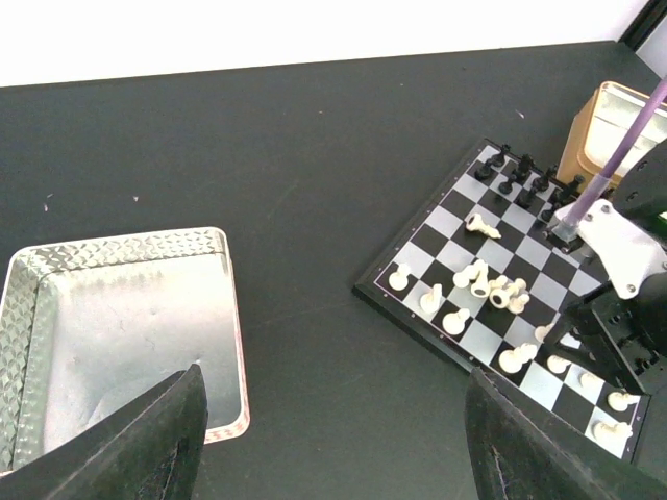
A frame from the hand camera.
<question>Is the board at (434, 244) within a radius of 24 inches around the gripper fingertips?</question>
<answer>Yes</answer>
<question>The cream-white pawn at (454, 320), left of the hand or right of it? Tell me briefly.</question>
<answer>The cream-white pawn at (454, 320) lies to the gripper's right.</answer>
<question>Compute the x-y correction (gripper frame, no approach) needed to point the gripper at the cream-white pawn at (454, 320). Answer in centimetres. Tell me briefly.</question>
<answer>Go 10.5 centimetres right and 14.6 centimetres down.</answer>
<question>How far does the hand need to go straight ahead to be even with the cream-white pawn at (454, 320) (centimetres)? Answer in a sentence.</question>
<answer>The remaining forward travel before the fingers are even with the cream-white pawn at (454, 320) is 23.9 centimetres.</answer>
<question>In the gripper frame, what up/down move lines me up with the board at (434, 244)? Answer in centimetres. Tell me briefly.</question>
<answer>It's 10.4 centimetres down in the gripper's frame.</answer>
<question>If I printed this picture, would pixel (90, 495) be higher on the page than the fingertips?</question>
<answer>No.</answer>
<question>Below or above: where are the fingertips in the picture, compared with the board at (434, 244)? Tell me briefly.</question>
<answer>The fingertips appear below the board at (434, 244) in the picture.</answer>
